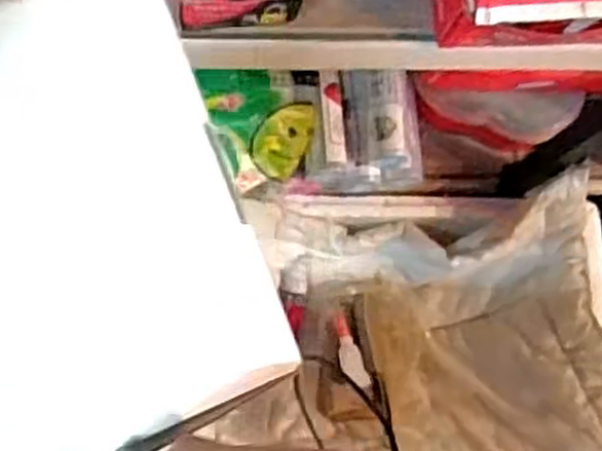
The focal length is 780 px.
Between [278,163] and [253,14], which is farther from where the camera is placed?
[278,163]

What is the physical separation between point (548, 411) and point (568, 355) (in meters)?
0.082

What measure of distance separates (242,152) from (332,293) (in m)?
0.256

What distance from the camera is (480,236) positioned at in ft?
3.568

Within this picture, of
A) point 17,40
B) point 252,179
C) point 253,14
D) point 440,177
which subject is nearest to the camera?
point 17,40

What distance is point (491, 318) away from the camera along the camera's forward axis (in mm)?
1152

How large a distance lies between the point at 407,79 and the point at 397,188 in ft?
0.499

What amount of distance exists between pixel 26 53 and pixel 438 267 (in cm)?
80.4

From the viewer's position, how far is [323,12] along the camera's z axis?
693 millimetres

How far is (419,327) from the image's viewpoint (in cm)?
112.6

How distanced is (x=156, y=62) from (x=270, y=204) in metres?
0.691

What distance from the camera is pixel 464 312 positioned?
1.141m

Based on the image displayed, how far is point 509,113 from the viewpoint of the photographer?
3.489 feet

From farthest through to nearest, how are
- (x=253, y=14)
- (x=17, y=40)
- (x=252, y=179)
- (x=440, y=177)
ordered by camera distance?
1. (x=440, y=177)
2. (x=252, y=179)
3. (x=253, y=14)
4. (x=17, y=40)

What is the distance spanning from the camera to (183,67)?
313 millimetres

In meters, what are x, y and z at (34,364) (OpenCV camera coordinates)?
(-0.104, 0.054, 0.291)

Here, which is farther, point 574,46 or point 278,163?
point 278,163

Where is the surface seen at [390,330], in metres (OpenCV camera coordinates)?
(0.129, 0.154, 1.125)

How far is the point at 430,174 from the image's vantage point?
112.2 cm

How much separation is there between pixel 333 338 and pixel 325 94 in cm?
31.7

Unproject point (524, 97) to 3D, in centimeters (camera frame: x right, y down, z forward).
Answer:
(28.1, -15.6, 105.0)

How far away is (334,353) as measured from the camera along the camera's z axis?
41.19 inches
